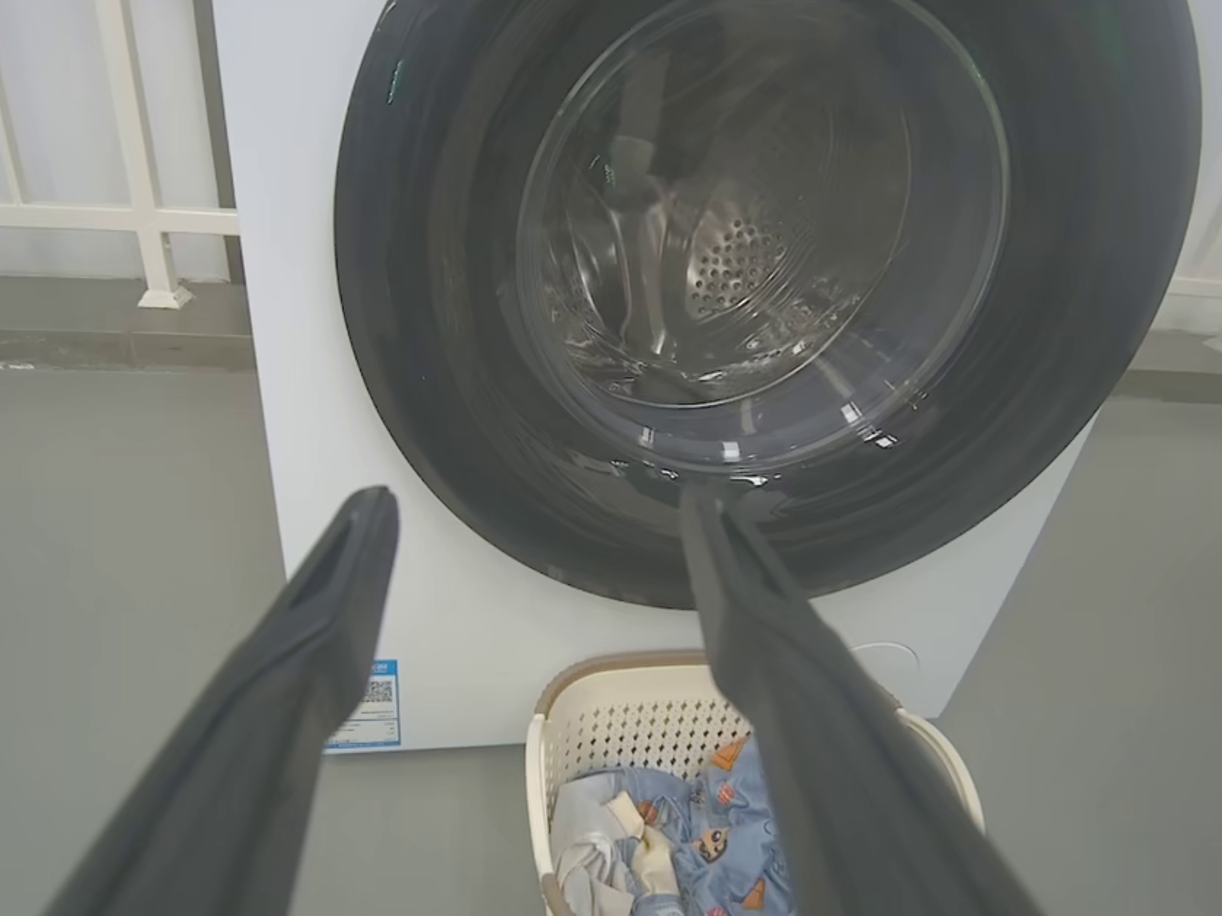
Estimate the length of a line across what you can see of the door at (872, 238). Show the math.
True size ≈ 46.0 cm
Opposite edges: (335, 238), (1181, 238)
Size in pixels = 1181 - 335 = 846 px
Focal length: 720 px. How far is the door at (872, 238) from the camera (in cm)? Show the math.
Depth = focal length * true size / size in pixels = 720 * 46.0 / 846 = 39.1 cm
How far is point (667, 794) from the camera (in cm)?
56.1
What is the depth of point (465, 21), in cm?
32.2
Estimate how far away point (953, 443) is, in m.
0.46
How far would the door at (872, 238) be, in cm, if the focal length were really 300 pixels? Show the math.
Depth = focal length * true size / size in pixels = 300 * 46.0 / 846 = 16.3 cm
